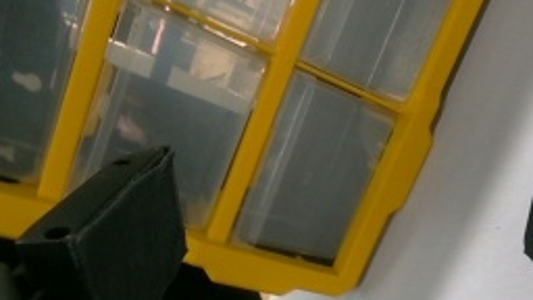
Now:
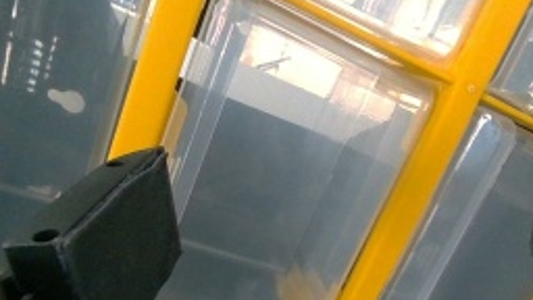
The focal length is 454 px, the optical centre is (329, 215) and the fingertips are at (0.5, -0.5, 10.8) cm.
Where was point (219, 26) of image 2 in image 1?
[128, 26]
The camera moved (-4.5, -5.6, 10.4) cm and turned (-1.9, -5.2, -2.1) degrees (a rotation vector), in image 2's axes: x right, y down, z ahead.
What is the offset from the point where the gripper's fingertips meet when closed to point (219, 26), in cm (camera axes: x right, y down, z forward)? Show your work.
In image 1: (128, 26)
Lens distortion: small
With the camera's turn undone = (128, 26) rotated by (1.9, 5.2, 2.1) degrees = (180, 9)
Disparity in x = 180 − 219 = -39 px
Pixels from centre = 180 − 329 = -149 px
Depth = (focal length × move right − pixels from centre × move ahead) / disparity = (454 × (-4.5) − (-149) × 10.4) / (-39) = (-2043 − (-1549.6)) / (-39) = -493.4 / (-39) = 12.7 cm
Right of the camera = (x − centre x) × depth / focal length = (219 − 329) × 12.7 / 454 = -3.1 cm
Down from the camera = (y − centre y) × depth / focal length = (26 − 215) × 12.7 / 454 = -5.3 cm
From the fingertips = (right, down, depth) − fingertips = (-3.1, -5.3, 12.7) − (0.5, -0.5, 10.8) = (-3.6, -4.8, 1.9) cm
Between the fingers? no
